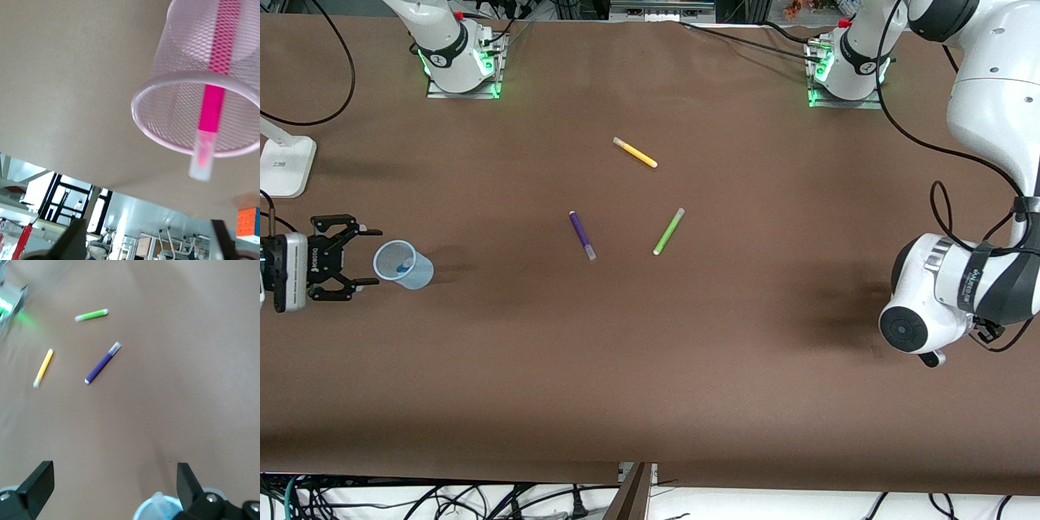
Right or left: which way to slide the gripper toward the pink cup located at [204, 70]? Use a full sentence.
Answer:
For alignment with the pink cup located at [204, 70], the direction of travel is right.
distance from fingertips to the pink marker located at [212, 96]? Use a full sentence.
Answer:
From the end effector fingertips to the pink marker located at [212, 96] it is 10.2 centimeters.
Find the depth of the pink cup located at [204, 70]. Use a full sentence.
Answer:
The distance between the lens and the pink cup located at [204, 70] is 14.7 centimeters.
Give the up/down error between the gripper's forward axis and the pink cup located at [204, 70], measured in the wrist camera view. Use a full sentence.
Answer:
Aligning the fingers with the pink cup located at [204, 70], as seen in the wrist camera, takes a vertical move of 9.1 centimeters up.
